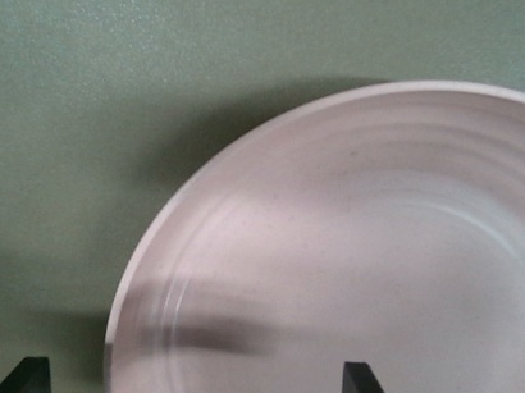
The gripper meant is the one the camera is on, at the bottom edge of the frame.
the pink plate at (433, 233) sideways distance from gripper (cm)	right by 8.4
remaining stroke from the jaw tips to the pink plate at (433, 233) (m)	0.017
